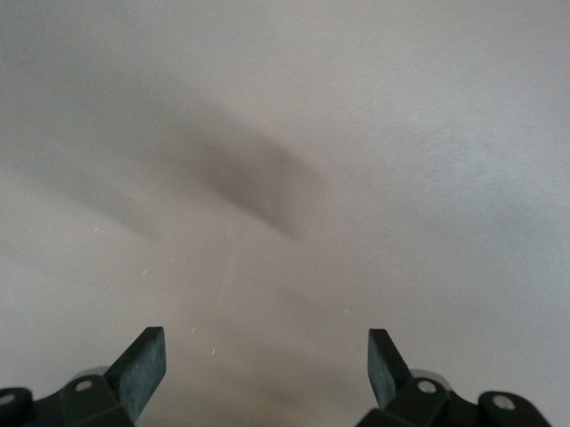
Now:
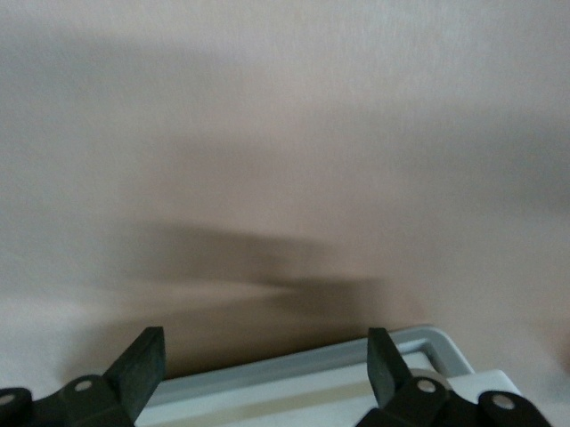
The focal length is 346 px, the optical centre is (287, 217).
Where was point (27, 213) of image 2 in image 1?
[201, 414]
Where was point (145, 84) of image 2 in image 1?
[305, 395]
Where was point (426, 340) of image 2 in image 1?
out of view
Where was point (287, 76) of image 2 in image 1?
hidden
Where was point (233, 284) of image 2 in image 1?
out of view
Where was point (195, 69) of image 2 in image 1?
[332, 398]
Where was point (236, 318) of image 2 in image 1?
out of view
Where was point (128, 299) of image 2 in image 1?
out of view
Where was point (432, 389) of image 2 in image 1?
on the gripper
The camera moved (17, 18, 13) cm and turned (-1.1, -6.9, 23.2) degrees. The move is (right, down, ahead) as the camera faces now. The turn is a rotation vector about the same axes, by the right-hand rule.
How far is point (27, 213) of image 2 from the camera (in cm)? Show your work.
Same point in image 1: (201, 414)
Lens distortion: small
With the camera's turn undone = (201, 414) rotated by (1.1, 6.9, -23.2) degrees = (325, 413)
Shift in x = 325 − 27 = 298 px
Pixels from centre = 325 − 287 = 38 px
Depth = (focal length × move right − pixels from centre × move ahead) ÷ shift = (346 × 17 − 38 × 13) ÷ 298 = (5882 − 494) ÷ 298 = 5388 ÷ 298 = 18.1 cm
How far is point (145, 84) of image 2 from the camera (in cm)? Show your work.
Same point in image 1: (305, 395)
Lens distortion: small
With the camera's turn undone = (305, 395) rotated by (1.1, 6.9, -23.2) degrees = (415, 361)
Shift in y = 361 − 84 = 277 px
Pixels from centre = 361 − 217 = 144 px
Depth = (focal length × move down − pixels from centre × move ahead) ÷ shift = (346 × 18 − 144 × 13) ÷ 277 = (6228 − 1872) ÷ 277 = 4356 ÷ 277 = 15.7 cm
